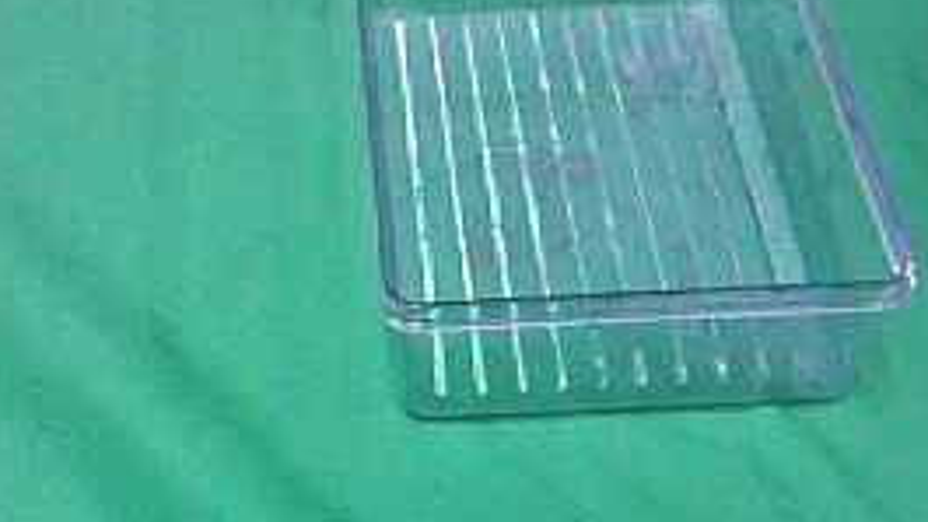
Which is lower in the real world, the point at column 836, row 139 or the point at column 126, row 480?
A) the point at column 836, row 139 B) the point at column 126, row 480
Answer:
B
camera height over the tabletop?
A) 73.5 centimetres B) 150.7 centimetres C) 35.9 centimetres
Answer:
C
